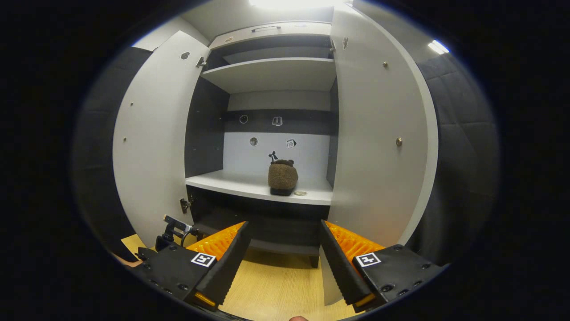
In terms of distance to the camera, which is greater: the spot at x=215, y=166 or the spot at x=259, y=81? The spot at x=215, y=166, it's more distant.
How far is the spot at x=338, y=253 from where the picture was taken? The spot at x=338, y=253 sits about 7.9 centimeters away.
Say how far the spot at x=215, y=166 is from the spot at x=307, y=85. It's about 56.5 centimeters.
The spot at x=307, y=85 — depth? Close to 50.8 centimeters.
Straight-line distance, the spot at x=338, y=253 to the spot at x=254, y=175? Approximately 54.7 centimeters.
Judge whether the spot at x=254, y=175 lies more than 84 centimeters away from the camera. no
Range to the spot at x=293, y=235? Its depth is about 42.6 centimeters.
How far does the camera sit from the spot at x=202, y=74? About 36.4 centimeters.
